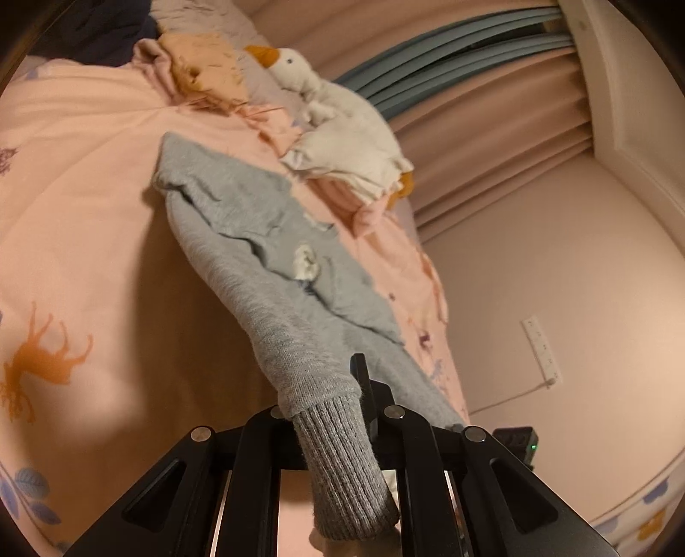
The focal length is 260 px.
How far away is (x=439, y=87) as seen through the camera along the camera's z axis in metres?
1.005

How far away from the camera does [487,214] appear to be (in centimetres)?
160.1

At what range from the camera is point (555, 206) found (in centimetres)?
127.8

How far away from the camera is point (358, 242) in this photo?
2.187ft

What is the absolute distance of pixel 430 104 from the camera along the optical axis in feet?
3.516

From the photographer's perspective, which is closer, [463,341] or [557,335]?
[557,335]

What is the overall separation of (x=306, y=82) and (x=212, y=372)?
93.7 cm

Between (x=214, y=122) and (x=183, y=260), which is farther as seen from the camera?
(x=214, y=122)

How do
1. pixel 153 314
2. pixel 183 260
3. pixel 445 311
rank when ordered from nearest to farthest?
pixel 153 314
pixel 183 260
pixel 445 311

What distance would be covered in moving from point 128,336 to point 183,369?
5.0 cm

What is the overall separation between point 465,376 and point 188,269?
1.437 metres

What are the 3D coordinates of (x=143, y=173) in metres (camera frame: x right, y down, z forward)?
(-0.204, -0.124, 0.194)

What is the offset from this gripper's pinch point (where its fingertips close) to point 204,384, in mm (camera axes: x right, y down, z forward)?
(-105, 34, 46)

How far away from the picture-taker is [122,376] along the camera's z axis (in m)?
0.121

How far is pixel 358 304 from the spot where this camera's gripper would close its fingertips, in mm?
334

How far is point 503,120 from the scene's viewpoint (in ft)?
3.645

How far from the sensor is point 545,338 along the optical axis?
3.574 ft

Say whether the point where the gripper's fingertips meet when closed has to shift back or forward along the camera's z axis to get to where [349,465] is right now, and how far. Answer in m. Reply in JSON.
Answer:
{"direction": "back", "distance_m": 0.077}

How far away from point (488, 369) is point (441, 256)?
0.842m

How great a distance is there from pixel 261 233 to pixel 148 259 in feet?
0.541

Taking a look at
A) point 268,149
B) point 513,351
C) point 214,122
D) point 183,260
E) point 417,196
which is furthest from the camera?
point 417,196

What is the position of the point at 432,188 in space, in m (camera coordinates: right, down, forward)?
(0.583, -0.681, 1.528)

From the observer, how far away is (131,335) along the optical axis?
13.9cm

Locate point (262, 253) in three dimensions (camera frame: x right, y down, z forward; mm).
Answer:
(-97, -51, 311)

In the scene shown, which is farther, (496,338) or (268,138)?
(496,338)

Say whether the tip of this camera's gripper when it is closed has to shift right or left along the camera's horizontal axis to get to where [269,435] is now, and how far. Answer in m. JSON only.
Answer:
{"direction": "left", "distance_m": 0.020}

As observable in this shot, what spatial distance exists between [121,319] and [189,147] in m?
0.237
